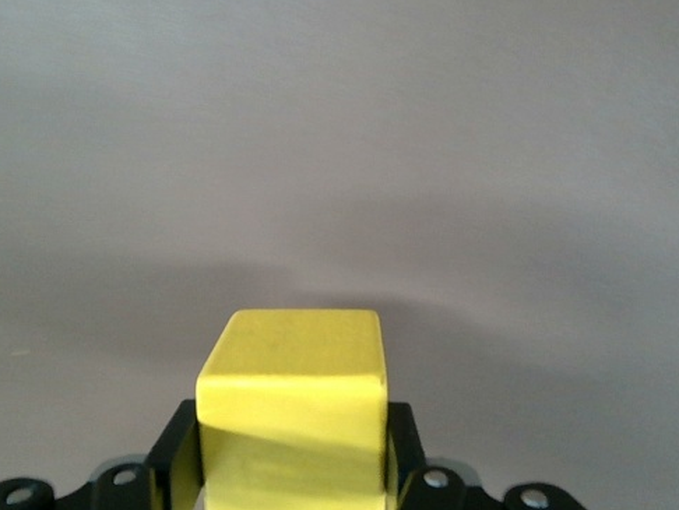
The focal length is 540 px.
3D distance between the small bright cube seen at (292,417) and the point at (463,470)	4.5 cm
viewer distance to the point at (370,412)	13.9 cm
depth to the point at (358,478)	14.3 cm
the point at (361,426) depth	14.0 cm
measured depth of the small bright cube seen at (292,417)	13.9 cm
